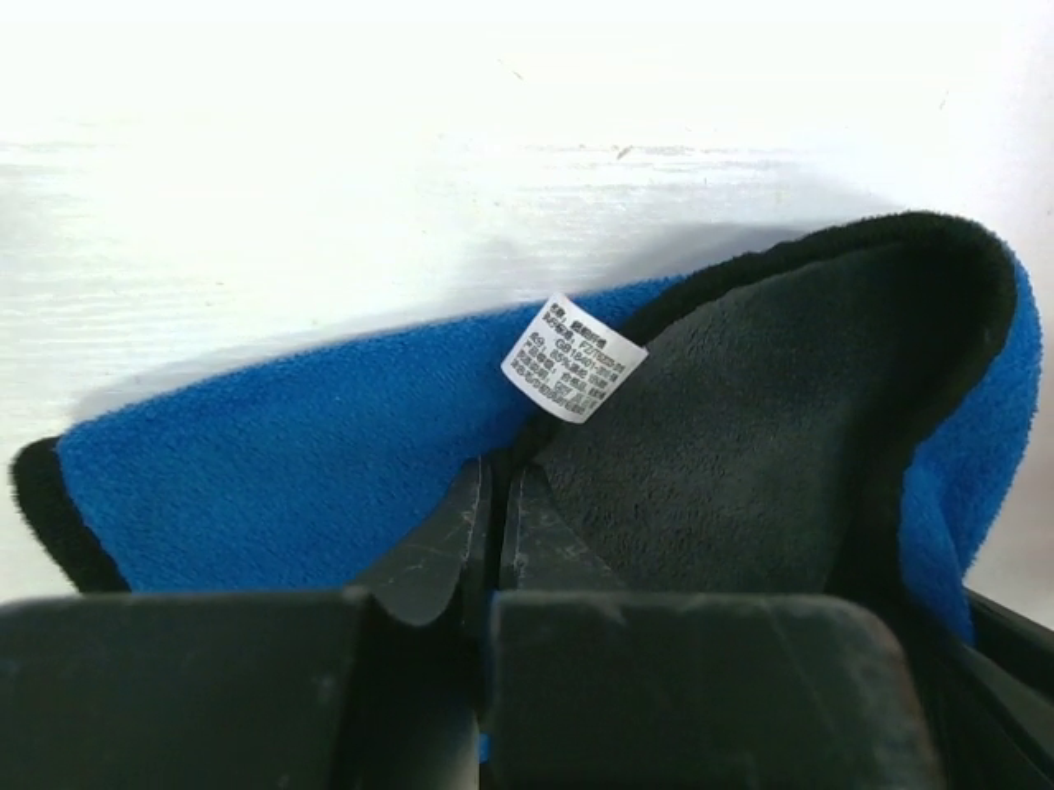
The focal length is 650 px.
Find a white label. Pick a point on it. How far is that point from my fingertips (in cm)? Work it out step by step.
Where the fingertips would meet: at (506, 474), depth: about 14.9 cm
White label: at (568, 361), depth: about 12.9 cm
Forward = object depth - fingertip depth = 12.9 - 14.9 = -2.0 cm
Right of the fingertips: about 1.3 cm
Down from the fingertips: about -2.5 cm
Total distance = sqrt(forward^2 + right^2 + down^2) = sqrt((-2.0)^2 + 1.3^2 + (-2.5)^2) = 3.5 cm
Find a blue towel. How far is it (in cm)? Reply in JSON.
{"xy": [272, 476], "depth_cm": 14.2}
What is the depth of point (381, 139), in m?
0.134
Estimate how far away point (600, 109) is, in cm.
14.2
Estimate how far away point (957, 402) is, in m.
0.143
